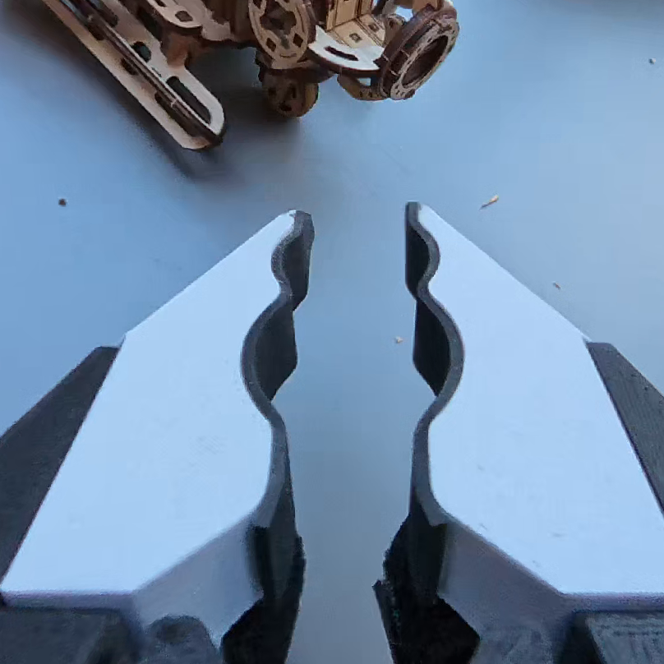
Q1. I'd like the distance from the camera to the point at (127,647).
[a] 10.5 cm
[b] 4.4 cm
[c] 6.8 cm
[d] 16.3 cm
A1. [c]

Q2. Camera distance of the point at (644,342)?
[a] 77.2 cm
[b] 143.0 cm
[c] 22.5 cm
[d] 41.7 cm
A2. [c]

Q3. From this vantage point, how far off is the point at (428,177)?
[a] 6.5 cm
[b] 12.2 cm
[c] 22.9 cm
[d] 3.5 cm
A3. [c]

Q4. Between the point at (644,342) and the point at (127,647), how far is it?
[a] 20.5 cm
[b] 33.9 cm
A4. [a]

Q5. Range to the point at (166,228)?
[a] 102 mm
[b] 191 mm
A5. [b]

